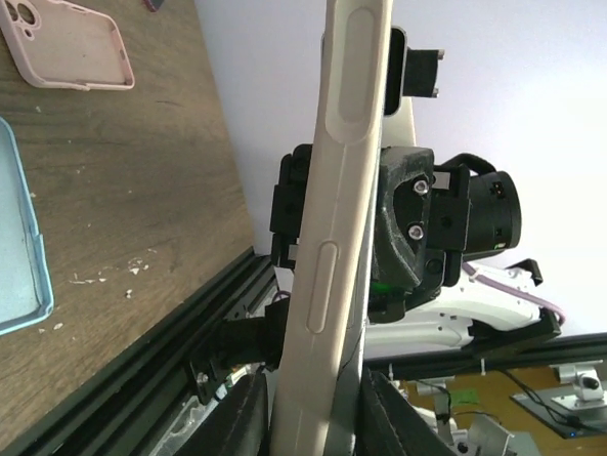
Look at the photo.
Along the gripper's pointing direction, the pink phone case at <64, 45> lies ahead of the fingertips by 344mm.
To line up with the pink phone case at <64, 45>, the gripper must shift left.
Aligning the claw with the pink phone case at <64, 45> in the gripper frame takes 229mm to the left and 88mm up.
